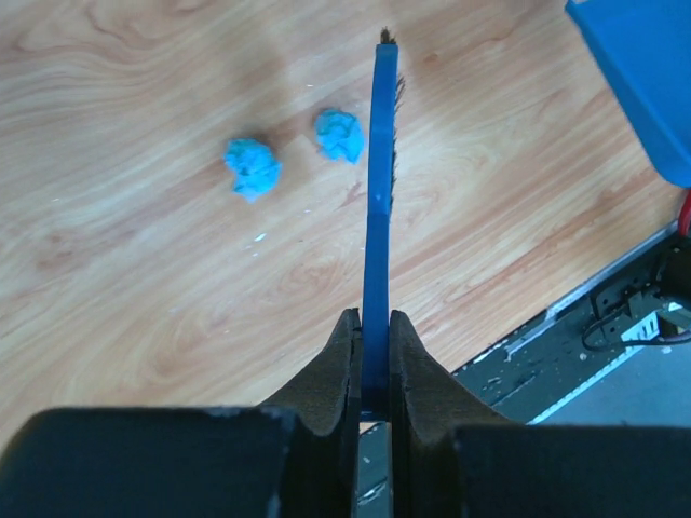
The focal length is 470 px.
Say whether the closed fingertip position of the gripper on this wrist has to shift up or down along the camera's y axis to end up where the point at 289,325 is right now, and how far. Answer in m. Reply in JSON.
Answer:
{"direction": "down", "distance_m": 0.034}

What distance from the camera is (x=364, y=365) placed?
0.319ft

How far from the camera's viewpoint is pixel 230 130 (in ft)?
1.018

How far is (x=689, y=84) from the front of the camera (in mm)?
229

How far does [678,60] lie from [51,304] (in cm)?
39.8

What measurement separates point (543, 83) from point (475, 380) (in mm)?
275

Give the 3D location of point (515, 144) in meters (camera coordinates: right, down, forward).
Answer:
(0.139, -0.094, 0.373)

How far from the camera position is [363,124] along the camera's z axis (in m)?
0.333

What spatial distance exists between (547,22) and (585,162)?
0.124 metres

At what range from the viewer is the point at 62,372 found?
334 mm

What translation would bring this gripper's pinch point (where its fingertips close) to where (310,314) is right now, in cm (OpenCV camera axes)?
(-3.7, 2.5, 22.5)

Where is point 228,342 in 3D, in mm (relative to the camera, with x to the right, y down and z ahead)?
(-88, 64, 362)

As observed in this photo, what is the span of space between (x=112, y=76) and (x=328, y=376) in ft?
0.873

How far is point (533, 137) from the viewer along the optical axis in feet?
1.232

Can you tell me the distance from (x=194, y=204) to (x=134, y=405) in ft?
0.527

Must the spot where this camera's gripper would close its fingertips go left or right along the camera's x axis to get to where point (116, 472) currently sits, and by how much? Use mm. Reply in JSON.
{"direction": "left", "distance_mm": 25}

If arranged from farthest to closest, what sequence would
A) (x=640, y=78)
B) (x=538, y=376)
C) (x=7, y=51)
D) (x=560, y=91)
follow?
1. (x=538, y=376)
2. (x=560, y=91)
3. (x=7, y=51)
4. (x=640, y=78)

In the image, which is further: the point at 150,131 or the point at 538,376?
the point at 538,376

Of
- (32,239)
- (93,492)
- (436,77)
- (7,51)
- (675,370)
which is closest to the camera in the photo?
(93,492)

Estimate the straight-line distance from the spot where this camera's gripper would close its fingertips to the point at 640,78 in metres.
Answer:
0.187

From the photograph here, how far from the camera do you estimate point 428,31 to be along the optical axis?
32.3 cm

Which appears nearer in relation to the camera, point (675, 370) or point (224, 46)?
point (224, 46)

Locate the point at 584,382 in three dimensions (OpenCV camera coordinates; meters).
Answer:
(0.264, 0.137, 0.493)

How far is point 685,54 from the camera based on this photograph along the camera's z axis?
0.232 meters

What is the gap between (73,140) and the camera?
288 millimetres

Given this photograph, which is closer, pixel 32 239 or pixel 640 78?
pixel 640 78

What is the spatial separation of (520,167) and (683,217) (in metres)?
0.204
